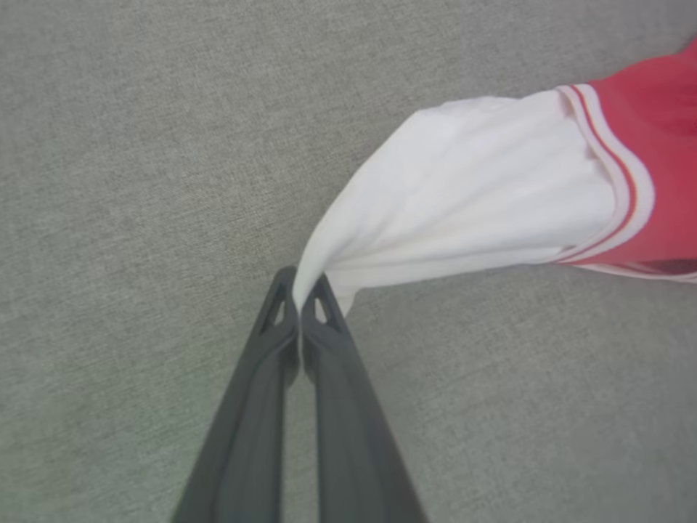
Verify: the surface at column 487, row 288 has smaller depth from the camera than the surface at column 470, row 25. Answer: yes
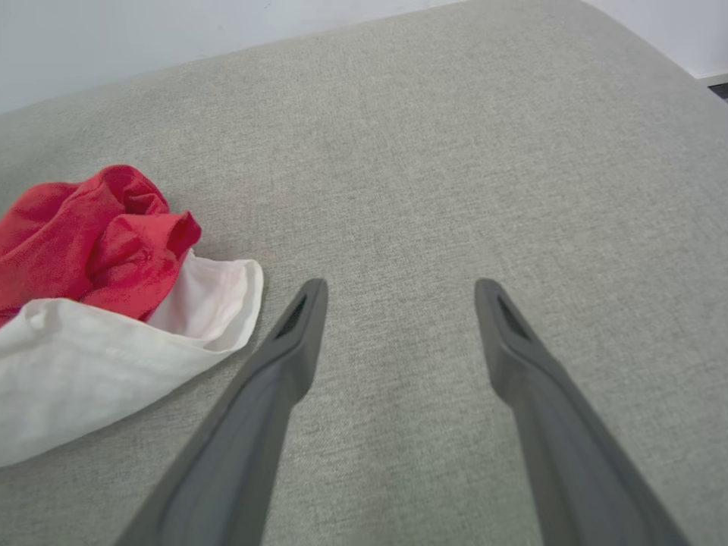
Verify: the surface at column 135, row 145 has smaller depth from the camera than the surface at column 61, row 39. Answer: yes
